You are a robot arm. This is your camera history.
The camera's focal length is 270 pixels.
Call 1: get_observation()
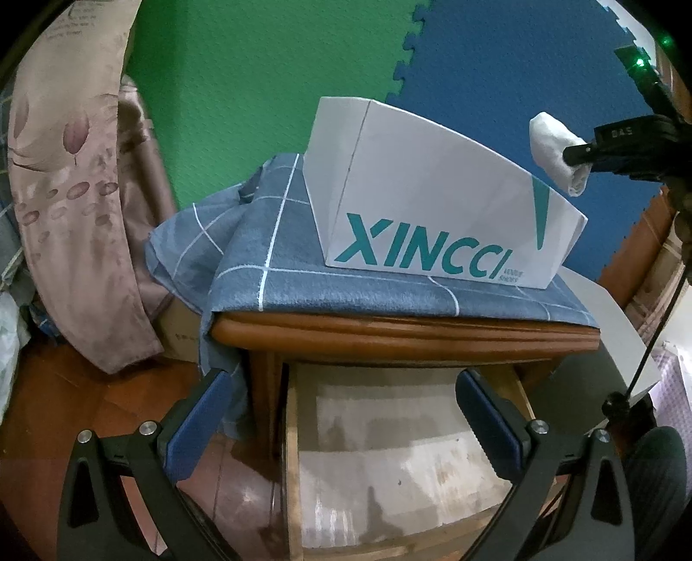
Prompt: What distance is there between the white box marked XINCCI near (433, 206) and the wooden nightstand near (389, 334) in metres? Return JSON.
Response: {"answer_m": 0.088}

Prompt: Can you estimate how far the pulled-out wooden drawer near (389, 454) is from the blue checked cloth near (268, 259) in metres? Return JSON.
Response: {"answer_m": 0.286}

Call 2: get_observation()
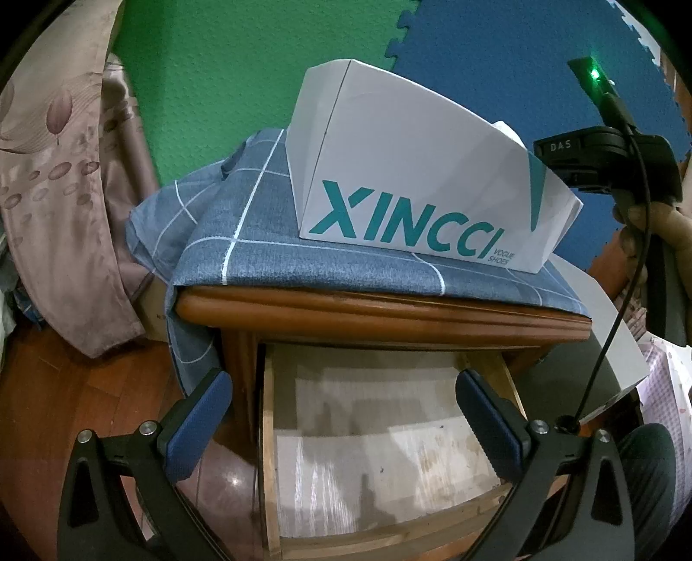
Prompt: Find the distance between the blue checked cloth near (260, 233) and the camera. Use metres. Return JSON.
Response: {"answer_m": 0.155}

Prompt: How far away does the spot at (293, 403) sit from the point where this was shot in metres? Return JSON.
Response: {"answer_m": 0.305}

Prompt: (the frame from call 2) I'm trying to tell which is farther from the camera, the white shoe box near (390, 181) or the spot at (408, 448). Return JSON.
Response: {"answer": "spot at (408, 448)"}

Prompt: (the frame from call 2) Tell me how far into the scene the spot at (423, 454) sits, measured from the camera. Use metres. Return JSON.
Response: {"answer_m": 0.300}

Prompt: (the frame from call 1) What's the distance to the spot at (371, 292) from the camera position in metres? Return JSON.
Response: {"answer_m": 0.160}

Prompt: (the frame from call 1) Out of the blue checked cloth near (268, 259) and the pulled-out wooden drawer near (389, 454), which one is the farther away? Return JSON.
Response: {"answer": "pulled-out wooden drawer"}

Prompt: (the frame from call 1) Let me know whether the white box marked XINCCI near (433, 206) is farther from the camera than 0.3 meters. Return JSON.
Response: {"answer": false}

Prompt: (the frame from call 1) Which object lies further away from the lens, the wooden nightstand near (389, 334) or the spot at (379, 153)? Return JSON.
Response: {"answer": "wooden nightstand near (389, 334)"}

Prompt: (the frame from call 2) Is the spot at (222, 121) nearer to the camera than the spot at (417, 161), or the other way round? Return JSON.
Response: {"answer": "spot at (417, 161)"}

